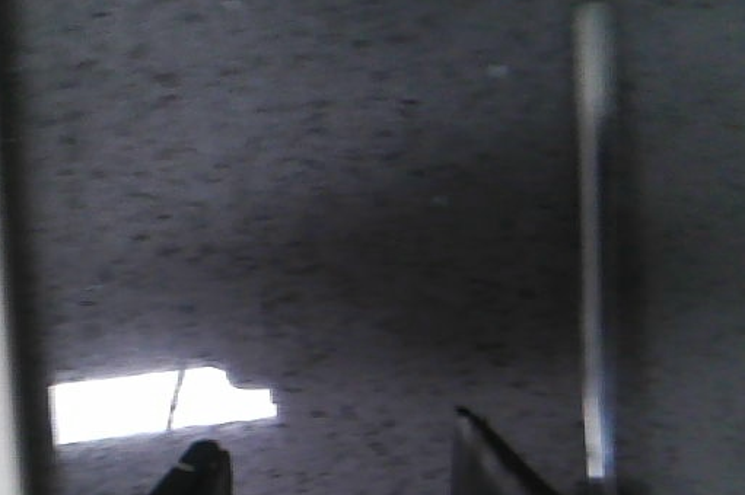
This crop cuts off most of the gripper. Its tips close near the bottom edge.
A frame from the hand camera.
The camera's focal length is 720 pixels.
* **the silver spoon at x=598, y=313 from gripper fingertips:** 4.7 inches
